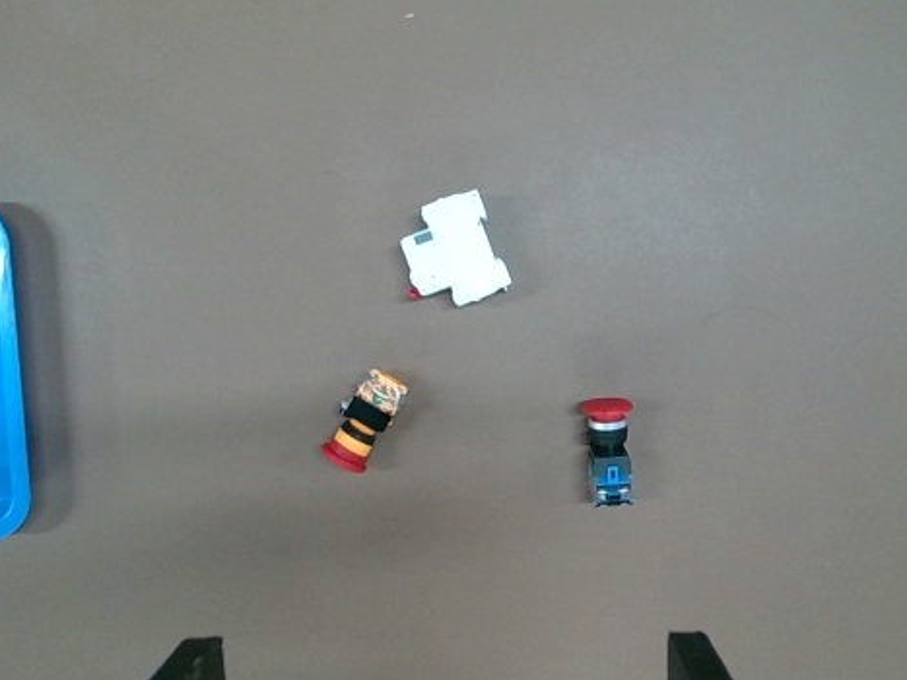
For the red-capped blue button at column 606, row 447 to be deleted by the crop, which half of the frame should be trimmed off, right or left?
right
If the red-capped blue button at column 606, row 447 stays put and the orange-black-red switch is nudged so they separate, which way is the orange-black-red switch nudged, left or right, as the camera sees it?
left
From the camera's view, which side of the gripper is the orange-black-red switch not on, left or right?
right
